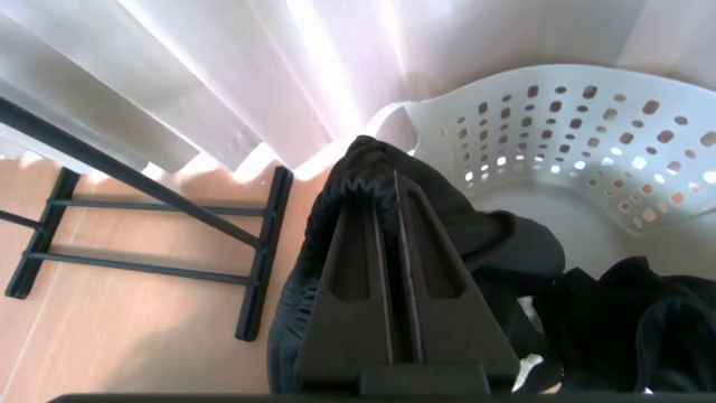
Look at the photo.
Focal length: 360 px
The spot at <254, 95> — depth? 0.646 m.
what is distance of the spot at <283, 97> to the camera 0.684 m.
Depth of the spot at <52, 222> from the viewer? 1.066 m.
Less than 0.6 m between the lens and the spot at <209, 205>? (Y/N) N.
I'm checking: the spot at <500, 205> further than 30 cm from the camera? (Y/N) Y.
